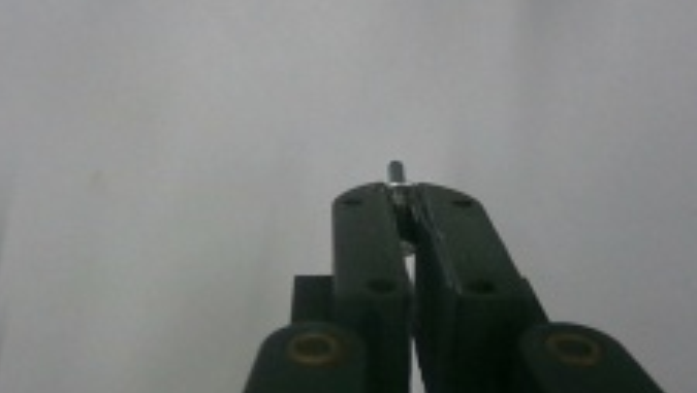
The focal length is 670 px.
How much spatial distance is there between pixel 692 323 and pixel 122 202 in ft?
0.454

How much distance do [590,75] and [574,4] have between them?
2.0cm

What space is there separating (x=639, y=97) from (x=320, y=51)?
0.265 feet

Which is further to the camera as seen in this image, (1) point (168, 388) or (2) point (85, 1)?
(2) point (85, 1)

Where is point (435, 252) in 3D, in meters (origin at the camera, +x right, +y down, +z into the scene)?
(0.011, 0.007, 0.084)

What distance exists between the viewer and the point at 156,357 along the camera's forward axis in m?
0.158

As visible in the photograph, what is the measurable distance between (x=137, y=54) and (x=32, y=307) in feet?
0.227

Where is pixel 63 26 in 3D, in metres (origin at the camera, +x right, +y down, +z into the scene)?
(-0.076, -0.045, 0.178)

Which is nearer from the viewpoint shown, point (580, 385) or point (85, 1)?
point (580, 385)

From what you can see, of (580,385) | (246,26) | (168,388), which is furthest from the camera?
(246,26)

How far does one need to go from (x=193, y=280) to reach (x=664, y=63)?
12.9cm

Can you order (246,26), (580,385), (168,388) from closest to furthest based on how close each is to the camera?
(580,385) < (168,388) < (246,26)

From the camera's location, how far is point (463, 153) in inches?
6.52

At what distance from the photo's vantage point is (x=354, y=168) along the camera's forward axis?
0.545 feet

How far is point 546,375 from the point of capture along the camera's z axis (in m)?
0.063

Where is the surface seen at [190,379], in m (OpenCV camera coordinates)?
(-0.037, 0.042, 0.156)

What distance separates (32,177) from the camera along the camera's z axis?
0.555ft

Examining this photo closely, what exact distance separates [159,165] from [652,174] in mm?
121

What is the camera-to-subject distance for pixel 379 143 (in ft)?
0.548

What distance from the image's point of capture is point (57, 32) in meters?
0.178

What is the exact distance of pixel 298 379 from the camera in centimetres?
6.4

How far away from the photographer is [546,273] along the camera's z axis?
0.518 feet

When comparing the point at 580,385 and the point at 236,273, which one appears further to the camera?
the point at 236,273
